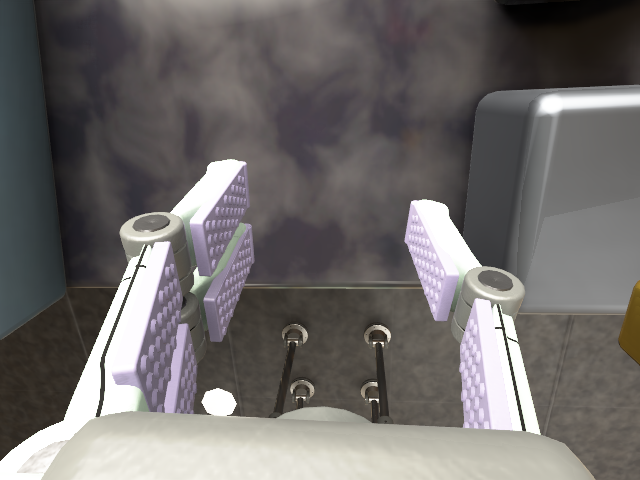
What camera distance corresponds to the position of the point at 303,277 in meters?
0.261

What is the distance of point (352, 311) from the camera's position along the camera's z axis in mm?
1307

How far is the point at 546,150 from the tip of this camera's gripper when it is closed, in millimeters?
92

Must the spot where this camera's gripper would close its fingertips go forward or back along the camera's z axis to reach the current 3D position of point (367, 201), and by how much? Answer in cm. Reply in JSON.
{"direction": "forward", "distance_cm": 10.4}

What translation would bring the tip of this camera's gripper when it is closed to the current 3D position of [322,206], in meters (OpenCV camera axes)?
(-0.001, -0.021, 0.108)

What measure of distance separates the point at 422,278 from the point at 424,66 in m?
0.141

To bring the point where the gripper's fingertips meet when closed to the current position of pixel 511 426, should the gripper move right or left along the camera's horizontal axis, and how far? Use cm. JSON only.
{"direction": "right", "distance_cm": 3.0}

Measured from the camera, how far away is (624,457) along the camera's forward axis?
4.745ft

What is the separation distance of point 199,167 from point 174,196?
2.8 centimetres

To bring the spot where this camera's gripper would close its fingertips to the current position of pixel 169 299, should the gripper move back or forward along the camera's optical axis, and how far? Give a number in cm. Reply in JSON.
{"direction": "back", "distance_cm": 5.2}

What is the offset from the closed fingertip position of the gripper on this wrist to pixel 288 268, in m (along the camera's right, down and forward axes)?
(-0.025, 0.021, 0.126)

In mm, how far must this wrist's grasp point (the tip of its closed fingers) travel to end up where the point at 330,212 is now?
111

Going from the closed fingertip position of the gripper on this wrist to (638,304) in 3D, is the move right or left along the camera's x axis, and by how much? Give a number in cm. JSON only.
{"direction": "right", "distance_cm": 6.8}

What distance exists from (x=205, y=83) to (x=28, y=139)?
0.111 m

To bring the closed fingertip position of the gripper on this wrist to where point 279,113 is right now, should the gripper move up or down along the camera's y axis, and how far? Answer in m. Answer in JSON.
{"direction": "up", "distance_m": 0.076}

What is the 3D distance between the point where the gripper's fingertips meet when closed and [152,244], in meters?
0.063

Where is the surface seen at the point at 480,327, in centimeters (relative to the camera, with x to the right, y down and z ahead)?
(3.6, 2.0, 8.3)

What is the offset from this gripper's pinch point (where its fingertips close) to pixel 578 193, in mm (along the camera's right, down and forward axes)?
(100, -18, 14)

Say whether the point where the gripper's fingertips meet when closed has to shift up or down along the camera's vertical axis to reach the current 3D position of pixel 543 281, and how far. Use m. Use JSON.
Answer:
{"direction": "down", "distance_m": 0.019}

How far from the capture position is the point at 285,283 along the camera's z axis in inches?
10.41
